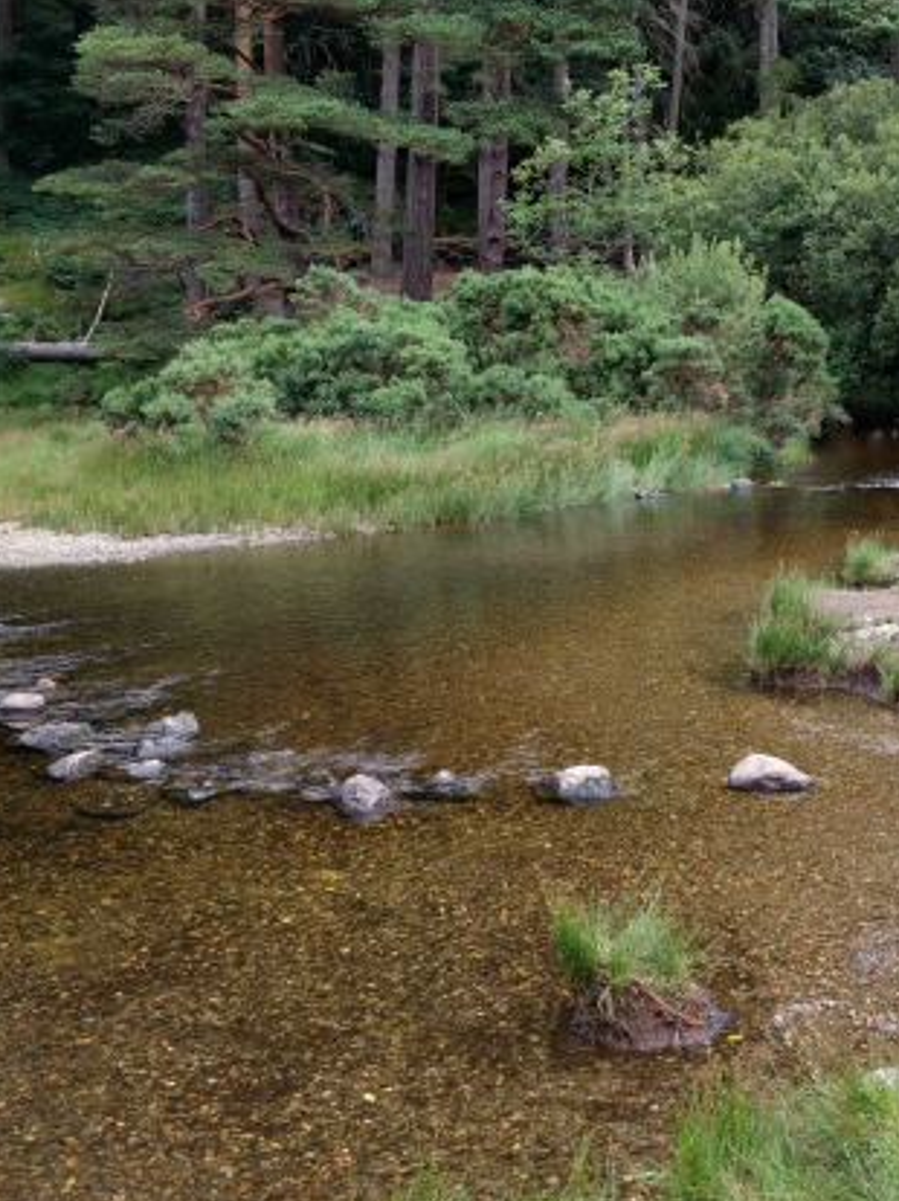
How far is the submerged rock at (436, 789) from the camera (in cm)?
665.6
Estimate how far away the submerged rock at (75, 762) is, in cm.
705.3
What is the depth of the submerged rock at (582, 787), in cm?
647.3
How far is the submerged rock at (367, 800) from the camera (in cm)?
641.4
